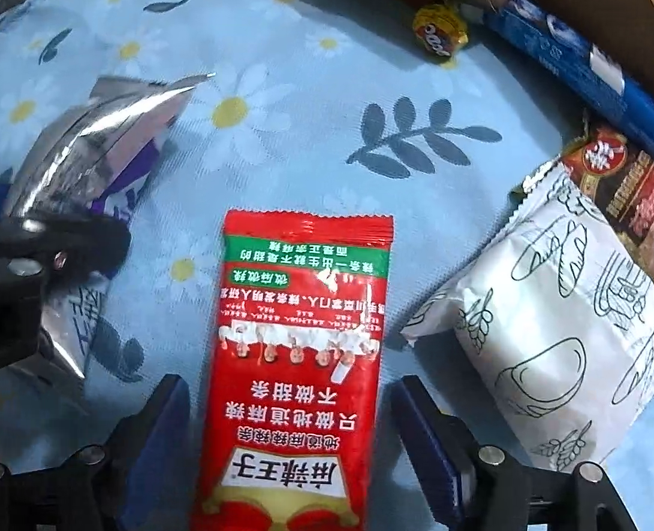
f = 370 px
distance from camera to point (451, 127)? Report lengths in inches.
The camera is 5.1 in from point (451, 127).

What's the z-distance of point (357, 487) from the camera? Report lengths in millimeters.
About 89 mm from the camera.

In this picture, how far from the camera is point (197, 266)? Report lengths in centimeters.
Close to 11.1 cm.

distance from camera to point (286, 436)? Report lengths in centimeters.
Approximately 9.2 cm.

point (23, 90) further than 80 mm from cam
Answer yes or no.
yes

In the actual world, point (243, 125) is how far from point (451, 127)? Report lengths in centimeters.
roughly 7.8 cm

